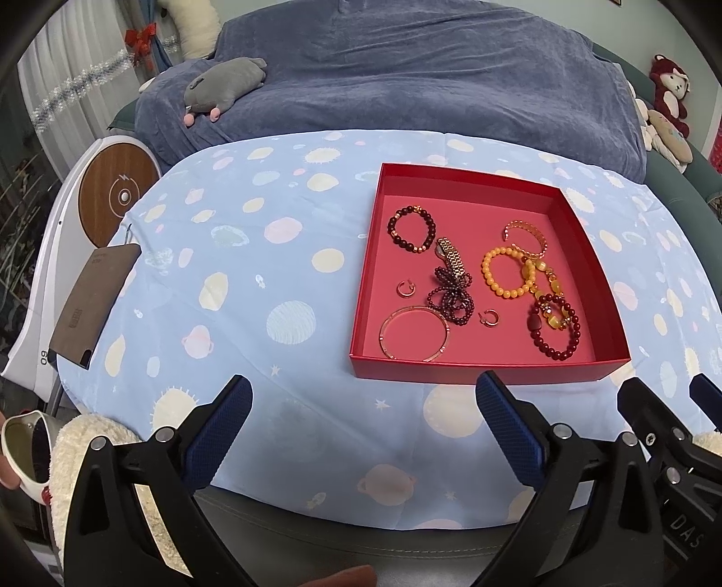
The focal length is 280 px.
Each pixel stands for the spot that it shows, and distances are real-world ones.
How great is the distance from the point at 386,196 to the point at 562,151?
0.893 m

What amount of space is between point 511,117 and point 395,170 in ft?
2.506

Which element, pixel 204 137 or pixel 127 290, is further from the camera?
pixel 204 137

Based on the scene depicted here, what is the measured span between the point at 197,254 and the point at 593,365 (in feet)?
1.431

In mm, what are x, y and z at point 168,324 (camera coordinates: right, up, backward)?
(-212, -34, -251)

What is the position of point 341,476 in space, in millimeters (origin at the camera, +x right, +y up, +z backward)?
(-14, -132, -170)

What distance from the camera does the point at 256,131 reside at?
82.4cm

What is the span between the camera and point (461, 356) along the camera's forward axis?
218 mm

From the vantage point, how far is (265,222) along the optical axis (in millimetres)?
332

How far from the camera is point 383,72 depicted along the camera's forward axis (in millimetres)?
907

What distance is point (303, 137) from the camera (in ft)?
1.586

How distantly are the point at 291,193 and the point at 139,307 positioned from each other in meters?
0.259

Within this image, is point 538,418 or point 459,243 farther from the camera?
point 459,243

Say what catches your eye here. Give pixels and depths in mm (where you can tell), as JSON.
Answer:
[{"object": "grey plush toy", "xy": [224, 88], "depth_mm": 783}, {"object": "metal watch band", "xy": [451, 260]}, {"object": "thin gold bangle", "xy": [414, 333]}, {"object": "dark bead bracelet", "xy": [411, 235]}, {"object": "brown pouch", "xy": [93, 305]}, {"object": "orange bead bracelet", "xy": [506, 273]}]

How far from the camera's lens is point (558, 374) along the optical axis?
0.568 ft

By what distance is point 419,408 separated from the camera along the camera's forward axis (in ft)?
0.647

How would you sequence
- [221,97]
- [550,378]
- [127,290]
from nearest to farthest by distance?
[550,378] → [127,290] → [221,97]

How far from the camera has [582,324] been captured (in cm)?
21.9
